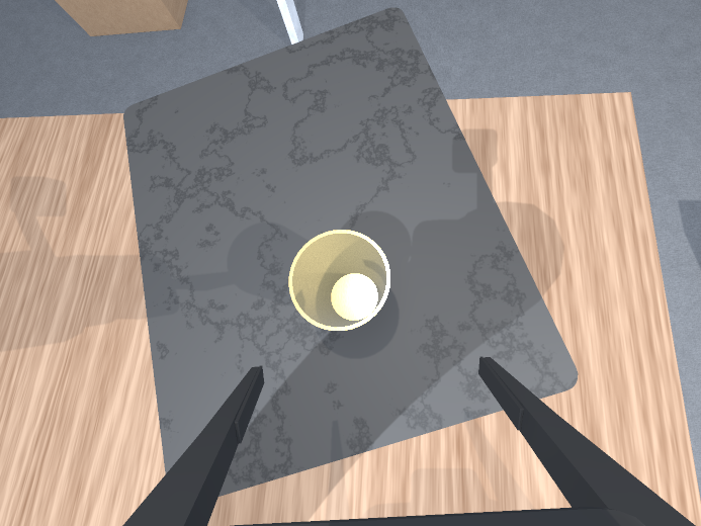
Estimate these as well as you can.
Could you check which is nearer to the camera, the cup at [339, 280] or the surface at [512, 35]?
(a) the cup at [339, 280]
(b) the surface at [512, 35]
(a)
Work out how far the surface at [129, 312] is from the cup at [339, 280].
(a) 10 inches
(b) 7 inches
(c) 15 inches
(a)
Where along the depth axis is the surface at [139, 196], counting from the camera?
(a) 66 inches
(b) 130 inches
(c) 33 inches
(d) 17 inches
(d)
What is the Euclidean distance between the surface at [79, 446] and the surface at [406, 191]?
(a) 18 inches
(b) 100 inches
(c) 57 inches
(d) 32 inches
(a)
